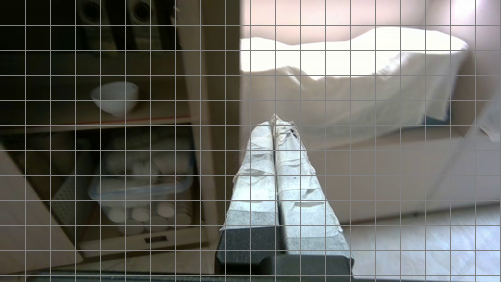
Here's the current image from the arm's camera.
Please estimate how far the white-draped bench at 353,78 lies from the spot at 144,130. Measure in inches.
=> 30.7
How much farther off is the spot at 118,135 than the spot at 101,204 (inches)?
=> 7.5
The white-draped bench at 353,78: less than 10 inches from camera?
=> No
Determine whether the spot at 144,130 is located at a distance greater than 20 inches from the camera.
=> Yes
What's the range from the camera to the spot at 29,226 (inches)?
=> 26.8
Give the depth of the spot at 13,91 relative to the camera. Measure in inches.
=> 31.0
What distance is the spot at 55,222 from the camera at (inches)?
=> 27.3
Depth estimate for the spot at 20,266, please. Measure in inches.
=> 30.8
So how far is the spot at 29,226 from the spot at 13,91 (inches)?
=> 16.9
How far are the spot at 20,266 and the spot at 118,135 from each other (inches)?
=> 19.6
